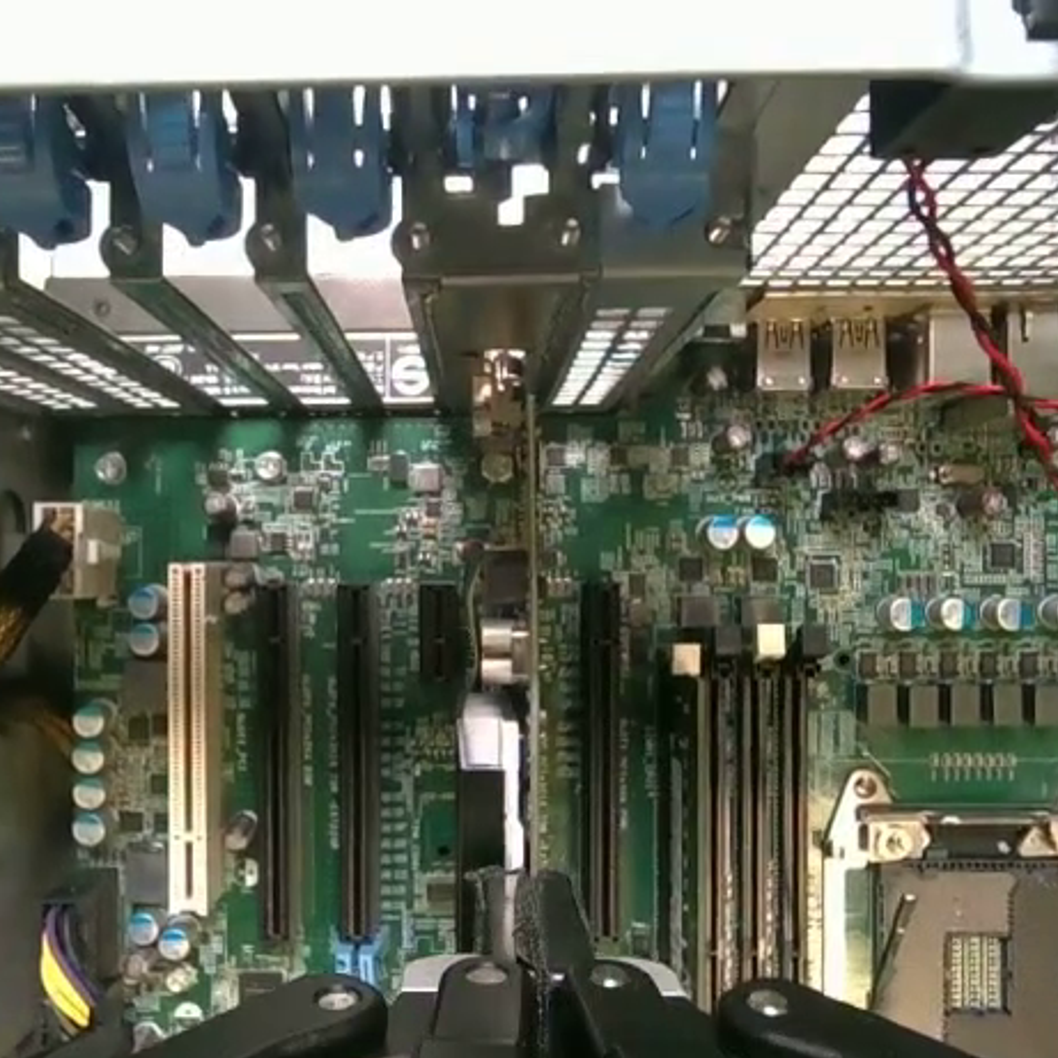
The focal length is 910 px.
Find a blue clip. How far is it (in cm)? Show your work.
Location: (182, 164)
Opposite edges: (136, 175), (229, 158)
Apparent size = √((229 - 136)² + (175 - 158)²) = 95 px
Actual size ≈ 1.1 cm
Distance from the camera = focal length × actual size / apparent size = 910 × 1.1 / 95 = 10.5 cm
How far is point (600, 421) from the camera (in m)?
0.233
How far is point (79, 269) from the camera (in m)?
0.131
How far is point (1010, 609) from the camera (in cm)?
22.1
